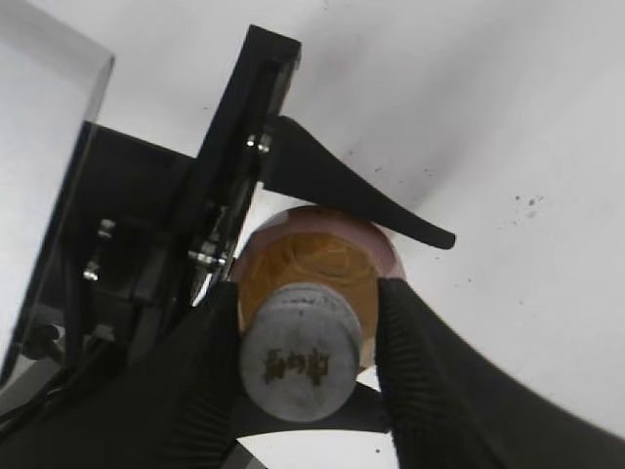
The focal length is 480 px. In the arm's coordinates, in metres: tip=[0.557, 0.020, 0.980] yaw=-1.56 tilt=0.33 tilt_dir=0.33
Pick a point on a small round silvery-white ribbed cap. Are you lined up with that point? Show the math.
Small round silvery-white ribbed cap: at (303, 339)
Going straight down, the gripper lands at: (310, 317)
Gap right in the image ≈ -0.001 m
Gap up in the image ≈ 0.000 m
Image right, in the arm's axes = (cos(yaw), sin(yaw)) = (cos(-1.56), sin(-1.56)) = (0.011, -1.000)
Image up, in the arm's axes = (-sin(yaw), cos(yaw)) = (1.000, 0.011)
Move = gap right · image right + gap up · image up = -0.001 · (0.011, -1.000) + 0.000 · (1.000, 0.011) = (0.000, 0.001) m
New position = tip + move = (0.557, 0.020) + (0.000, 0.001) = (0.557, 0.021) m
Distance to move = √(0.000² + 0.001²) = 0.001 m
Lined up (within 0.02 m)? 0.001 < 0.02, so yes
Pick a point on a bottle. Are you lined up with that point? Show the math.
Bottle: at (307, 271)
Going straight down, the gripper lands at: (310, 317)
Gap right in the image ≈ -0.003 m
Gap up in the image ≈ 0.007 m
Image right, in the arm's axes = (cos(yaw), sin(yaw)) = (cos(-1.56), sin(-1.56)) = (0.011, -1.000)
Image up, in the arm's axes = (-sin(yaw), cos(yaw)) = (1.000, 0.011)
Move = gap right · image right + gap up · image up = -0.003 · (0.011, -1.000) + 0.007 · (1.000, 0.011) = (0.007, 0.003) m
New position = tip + move = (0.557, 0.020) + (0.007, 0.003) = (0.564, 0.023) m
Distance to move = √(0.007² + 0.003²) = 0.008 m
Lined up (within 0.02 m)? 0.008 < 0.02, so yes
